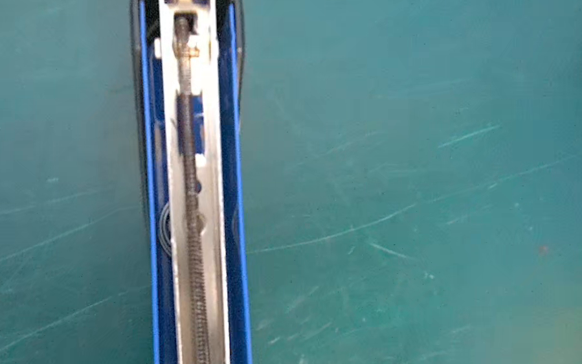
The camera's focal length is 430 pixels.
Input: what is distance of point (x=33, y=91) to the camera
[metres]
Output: 0.125m
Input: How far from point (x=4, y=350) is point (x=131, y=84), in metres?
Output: 0.082m
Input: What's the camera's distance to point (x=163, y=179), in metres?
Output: 0.114m
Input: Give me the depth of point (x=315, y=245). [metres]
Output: 0.136m
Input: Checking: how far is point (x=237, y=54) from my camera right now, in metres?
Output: 0.134m
